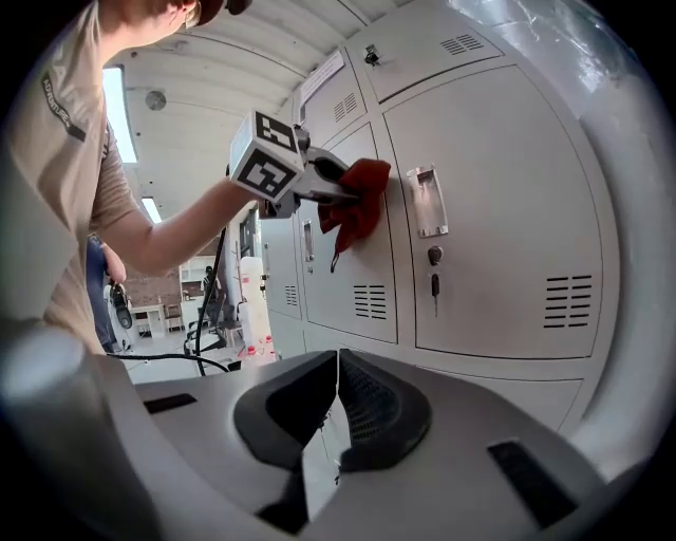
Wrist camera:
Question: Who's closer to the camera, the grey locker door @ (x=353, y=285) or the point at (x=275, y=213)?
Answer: The point at (x=275, y=213).

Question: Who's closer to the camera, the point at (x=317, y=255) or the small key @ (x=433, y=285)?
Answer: The small key @ (x=433, y=285).

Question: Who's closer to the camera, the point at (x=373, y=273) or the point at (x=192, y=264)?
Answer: The point at (x=373, y=273).

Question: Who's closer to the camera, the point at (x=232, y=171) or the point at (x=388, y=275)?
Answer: The point at (x=232, y=171).

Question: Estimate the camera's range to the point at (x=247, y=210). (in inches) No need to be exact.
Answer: About 119 inches.

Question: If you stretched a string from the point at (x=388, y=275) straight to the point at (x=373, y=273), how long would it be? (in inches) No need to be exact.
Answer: About 1 inch.

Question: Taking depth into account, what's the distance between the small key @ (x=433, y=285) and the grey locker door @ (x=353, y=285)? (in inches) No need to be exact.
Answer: About 6 inches.

